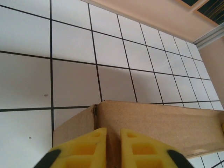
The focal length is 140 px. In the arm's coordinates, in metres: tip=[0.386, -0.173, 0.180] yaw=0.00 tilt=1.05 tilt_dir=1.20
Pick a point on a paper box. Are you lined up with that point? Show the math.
Paper box: pixel (157, 126)
Where the gripper would land if lowered straight down: (113, 135)
Offset right in the image ≈ 0.047 m
Offset up in the image ≈ 0.011 m
Image right, in the arm's axes = (cos(yaw), sin(yaw)) = (cos(0.00), sin(0.00)) = (1.000, 0.000)
Image up, in the arm's axes = (-sin(yaw), cos(yaw)) = (0.000, 1.000)
Move = offset right · image right + offset up · image up = 0.047 · (1.000, 0.000) + 0.011 · (0.000, 1.000) = (0.047, 0.011) m
New position = tip + move = (0.386, -0.173) + (0.047, 0.011) = (0.433, -0.162) m
Distance to move = √(0.047² + 0.011²) = 0.048 m
Lined up (within 0.02 m)? 0.048 ≥ 0.02, so no
